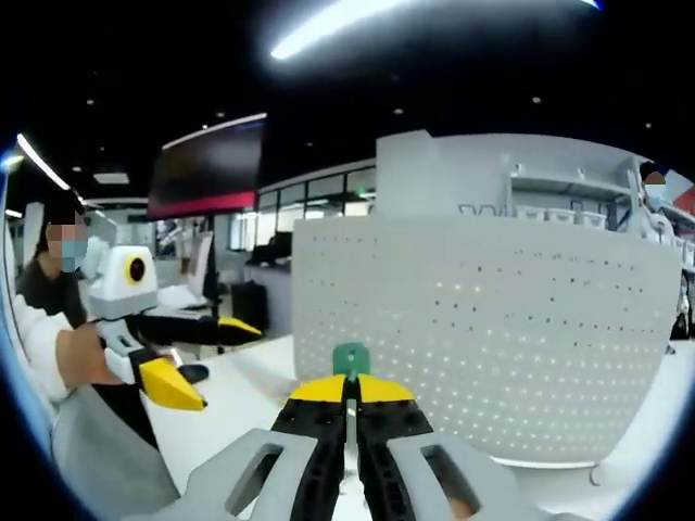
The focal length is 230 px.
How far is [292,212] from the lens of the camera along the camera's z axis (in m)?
4.887

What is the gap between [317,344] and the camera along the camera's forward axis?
0.430m

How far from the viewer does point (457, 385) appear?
268 millimetres

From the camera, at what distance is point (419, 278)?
29.9cm

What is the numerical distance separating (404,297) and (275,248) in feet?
8.887

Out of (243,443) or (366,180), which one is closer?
(243,443)

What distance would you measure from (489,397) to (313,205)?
4.704m

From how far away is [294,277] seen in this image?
454 millimetres

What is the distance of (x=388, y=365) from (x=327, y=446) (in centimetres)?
30.7

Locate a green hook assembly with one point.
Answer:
(350, 359)

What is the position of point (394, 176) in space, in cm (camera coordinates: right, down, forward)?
(56.9, -121.1, 282.9)

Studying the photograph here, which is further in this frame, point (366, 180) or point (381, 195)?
point (366, 180)

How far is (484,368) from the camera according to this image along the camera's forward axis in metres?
0.245

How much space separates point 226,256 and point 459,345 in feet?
17.971

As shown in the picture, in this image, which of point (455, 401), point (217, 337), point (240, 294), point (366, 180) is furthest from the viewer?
point (366, 180)

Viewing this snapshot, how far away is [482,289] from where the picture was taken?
0.248 metres

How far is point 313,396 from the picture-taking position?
0.080 metres

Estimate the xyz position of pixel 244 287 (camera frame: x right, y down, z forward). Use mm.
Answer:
(-1217, 216, 2431)
